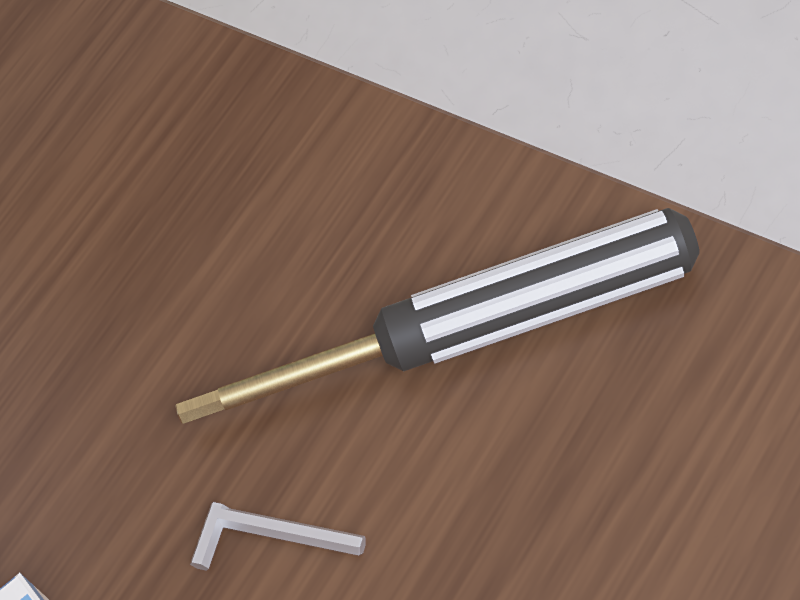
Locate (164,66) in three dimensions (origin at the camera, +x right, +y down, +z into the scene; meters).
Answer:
(-0.060, -0.059, 0.438)

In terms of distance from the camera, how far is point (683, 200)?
1095 millimetres

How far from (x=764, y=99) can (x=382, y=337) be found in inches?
31.44

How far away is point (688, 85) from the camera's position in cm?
113.8

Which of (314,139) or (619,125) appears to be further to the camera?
(619,125)

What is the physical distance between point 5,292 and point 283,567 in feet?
0.34

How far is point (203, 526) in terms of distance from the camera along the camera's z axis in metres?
0.37

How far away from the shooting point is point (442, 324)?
0.37 metres

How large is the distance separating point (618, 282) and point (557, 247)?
15mm

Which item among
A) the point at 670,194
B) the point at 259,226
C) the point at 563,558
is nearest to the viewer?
the point at 563,558

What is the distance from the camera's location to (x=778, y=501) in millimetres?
350

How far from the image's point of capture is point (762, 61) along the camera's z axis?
1.14 m

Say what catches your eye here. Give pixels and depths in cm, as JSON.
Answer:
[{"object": "hex key", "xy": [269, 529], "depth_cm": 36.5}]

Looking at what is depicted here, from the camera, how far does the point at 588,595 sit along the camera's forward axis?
1.142ft

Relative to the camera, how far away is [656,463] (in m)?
0.36

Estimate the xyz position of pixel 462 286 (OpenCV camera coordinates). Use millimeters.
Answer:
(13, -3, 371)

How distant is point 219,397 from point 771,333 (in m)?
0.12

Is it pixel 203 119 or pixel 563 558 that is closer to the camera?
pixel 563 558
